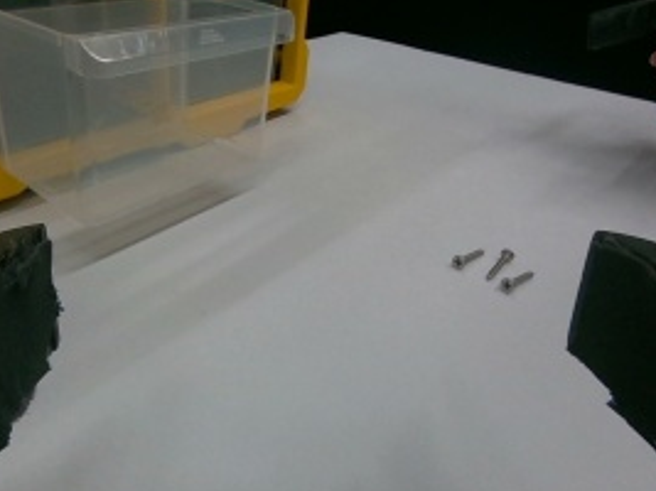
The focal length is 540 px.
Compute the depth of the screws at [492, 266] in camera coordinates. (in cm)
27.4
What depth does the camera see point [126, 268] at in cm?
23.3
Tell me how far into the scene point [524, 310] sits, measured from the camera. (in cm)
25.0
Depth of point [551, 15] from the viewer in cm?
63.4
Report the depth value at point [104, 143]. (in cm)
20.1
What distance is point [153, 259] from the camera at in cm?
24.2
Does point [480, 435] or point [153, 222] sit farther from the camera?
point [153, 222]
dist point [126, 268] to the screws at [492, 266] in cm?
17.6
